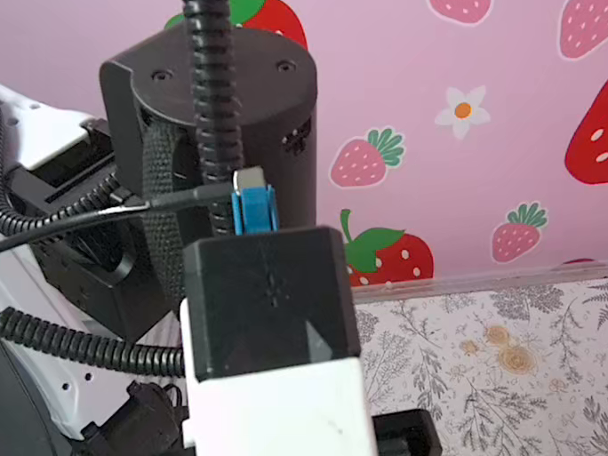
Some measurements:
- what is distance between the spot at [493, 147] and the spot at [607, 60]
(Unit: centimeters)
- 14.5 centimeters
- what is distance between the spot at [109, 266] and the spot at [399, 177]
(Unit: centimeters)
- 53.7 centimeters
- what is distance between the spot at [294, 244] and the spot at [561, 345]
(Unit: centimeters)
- 64.6 centimeters
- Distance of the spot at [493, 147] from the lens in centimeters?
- 72.9 centimeters
